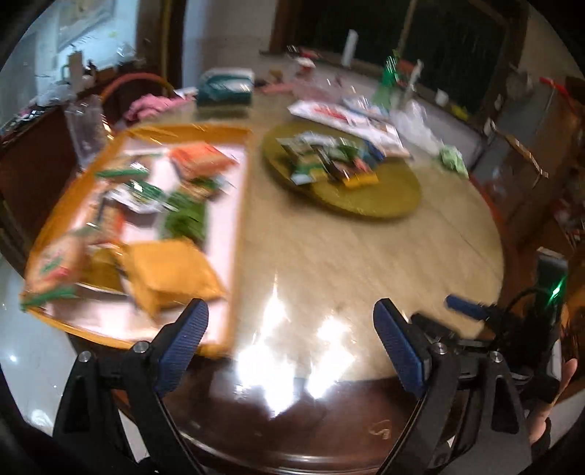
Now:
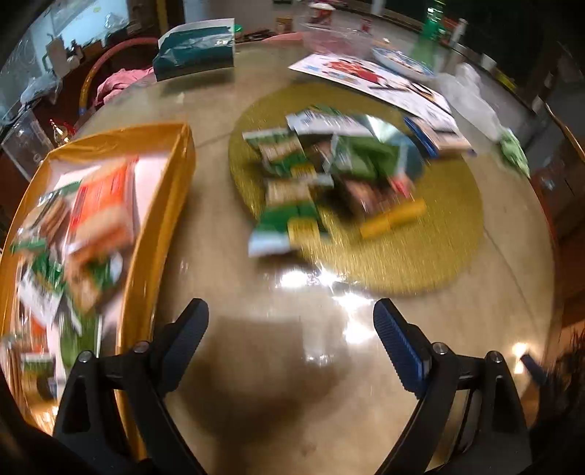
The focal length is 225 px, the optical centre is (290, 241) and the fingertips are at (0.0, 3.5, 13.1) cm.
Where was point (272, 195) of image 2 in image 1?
[303, 160]
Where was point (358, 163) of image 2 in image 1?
[340, 154]
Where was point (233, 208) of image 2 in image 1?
[270, 180]
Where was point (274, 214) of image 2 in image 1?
[305, 167]
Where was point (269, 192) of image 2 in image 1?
[300, 160]
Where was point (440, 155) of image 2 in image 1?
[387, 159]
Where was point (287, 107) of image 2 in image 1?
[293, 132]
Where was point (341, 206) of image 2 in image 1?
[331, 178]
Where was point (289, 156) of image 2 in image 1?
[305, 150]
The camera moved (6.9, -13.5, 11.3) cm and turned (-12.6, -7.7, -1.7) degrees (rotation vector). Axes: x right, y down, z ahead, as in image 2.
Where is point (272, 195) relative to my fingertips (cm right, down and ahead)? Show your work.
Match in image 1: (303, 160)
Lens distortion: small
Corrected for the turn = (303, 160) rotated by (12.6, 7.7, 1.7) degrees = (341, 97)
Parallax in y = 97 - 195 = -98 px
Pixels from centre = 97 - 241 = -144 px
Depth = (focal length * move down - pixels from centre * move ahead) / parallax = (225 * (-13.5) - (-144) * 11.3) / (-98) = (-3037.5 - (-1627.2)) / (-98) = -1410.3 / (-98) = 14.4 cm
Right of the camera = (x - centre x) * depth / focal length = (272 - 290) * 14.4 / 225 = -1.2 cm
Down from the camera = (y - centre y) * depth / focal length = (195 - 241) * 14.4 / 225 = -2.9 cm
From the fingertips = (right, down, depth) - fingertips = (-1.2, -2.9, 14.4) - (0.0, 3.5, 13.1) = (-1.2, -6.4, 1.3) cm
Between the fingers? no
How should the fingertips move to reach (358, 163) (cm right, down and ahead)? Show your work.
Match in image 1: (340, 154)
Lens distortion: too large to triangulate
Depth by eye: about 15.1 cm
Right of the camera: about 4.9 cm
Down from the camera: about -5.6 cm
From the fingertips = (right, down, depth) - fingertips = (4.9, -5.6, 15.1) - (0.0, 3.5, 13.1) = (4.9, -9.1, 2.0) cm
Between the fingers? no
